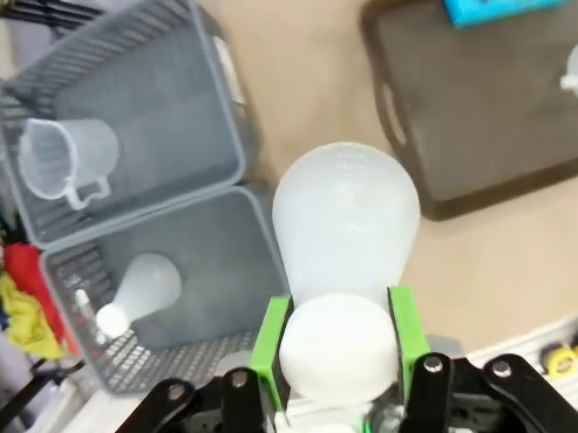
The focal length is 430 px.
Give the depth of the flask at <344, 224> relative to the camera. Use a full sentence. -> The flask at <344, 224> has a depth from the camera of 171 mm.
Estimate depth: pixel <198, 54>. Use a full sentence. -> By my estimate, pixel <198, 54> is 515 mm from the camera.
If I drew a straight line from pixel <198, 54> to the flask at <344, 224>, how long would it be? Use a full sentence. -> The vector from pixel <198, 54> to the flask at <344, 224> has a length of 428 mm.
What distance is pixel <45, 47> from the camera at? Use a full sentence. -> The distance from the camera to pixel <45, 47> is 1484 mm.
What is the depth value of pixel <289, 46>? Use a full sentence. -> The z-distance from the camera to pixel <289, 46> is 502 mm.
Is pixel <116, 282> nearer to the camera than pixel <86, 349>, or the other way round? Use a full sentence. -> Of pixel <86, 349> and pixel <116, 282>, the one in front from the camera's view is pixel <86, 349>.
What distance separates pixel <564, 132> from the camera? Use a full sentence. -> The distance between the lens and pixel <564, 132> is 469 mm.
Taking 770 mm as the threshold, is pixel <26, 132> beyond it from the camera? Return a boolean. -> False
